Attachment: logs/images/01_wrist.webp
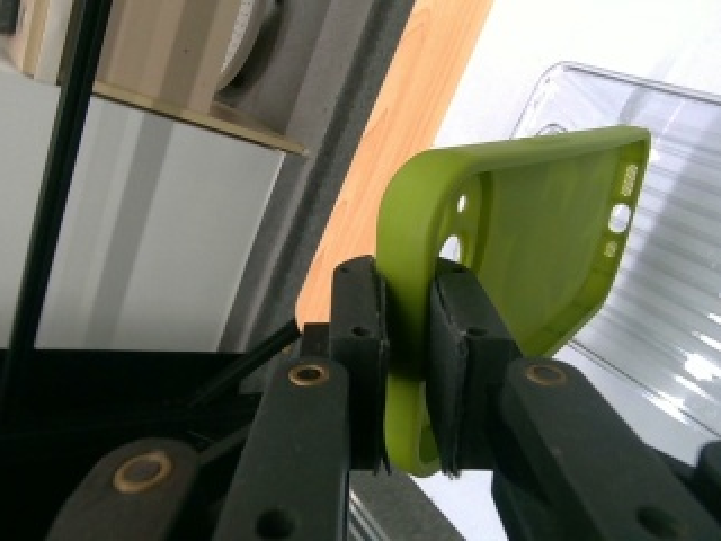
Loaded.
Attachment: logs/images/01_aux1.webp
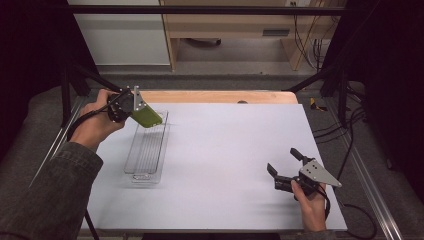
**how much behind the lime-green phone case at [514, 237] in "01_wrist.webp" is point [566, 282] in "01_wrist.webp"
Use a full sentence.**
The difference in camera distance, point [566, 282] in "01_wrist.webp" minus the lime-green phone case at [514, 237] in "01_wrist.webp", is 5.5 cm.

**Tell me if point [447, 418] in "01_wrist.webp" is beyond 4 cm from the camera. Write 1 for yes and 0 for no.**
1

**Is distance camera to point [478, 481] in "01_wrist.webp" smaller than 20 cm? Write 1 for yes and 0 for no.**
0

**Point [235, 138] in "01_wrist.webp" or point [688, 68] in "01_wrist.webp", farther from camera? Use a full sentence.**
Between point [235, 138] in "01_wrist.webp" and point [688, 68] in "01_wrist.webp", the greater distance from the camera belongs to point [235, 138] in "01_wrist.webp".

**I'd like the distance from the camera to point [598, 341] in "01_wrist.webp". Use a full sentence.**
The distance from the camera to point [598, 341] in "01_wrist.webp" is 25.3 cm.

